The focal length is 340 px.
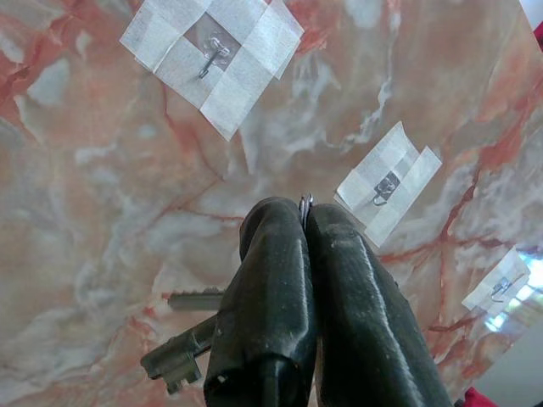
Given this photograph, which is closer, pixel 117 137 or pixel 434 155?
pixel 117 137

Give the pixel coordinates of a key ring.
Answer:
(304, 201)

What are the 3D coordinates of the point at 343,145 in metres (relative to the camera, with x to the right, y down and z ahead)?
(0.068, -0.048, 0.320)

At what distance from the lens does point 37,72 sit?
0.718ft

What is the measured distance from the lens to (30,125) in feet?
0.755

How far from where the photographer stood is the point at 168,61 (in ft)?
0.791

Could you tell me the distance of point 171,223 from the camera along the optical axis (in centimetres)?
29.5

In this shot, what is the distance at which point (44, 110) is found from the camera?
229 millimetres

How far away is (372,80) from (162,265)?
0.822ft

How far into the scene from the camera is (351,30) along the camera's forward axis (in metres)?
0.276

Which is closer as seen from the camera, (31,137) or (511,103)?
(31,137)

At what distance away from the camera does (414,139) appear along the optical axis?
0.348m

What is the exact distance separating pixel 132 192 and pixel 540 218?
1.790 feet

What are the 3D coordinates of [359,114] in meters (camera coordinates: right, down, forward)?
(0.081, -0.076, 0.311)

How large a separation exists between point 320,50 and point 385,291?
25.2 cm

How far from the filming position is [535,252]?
1.735 ft

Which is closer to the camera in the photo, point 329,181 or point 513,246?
point 329,181

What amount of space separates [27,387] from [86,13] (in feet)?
1.075
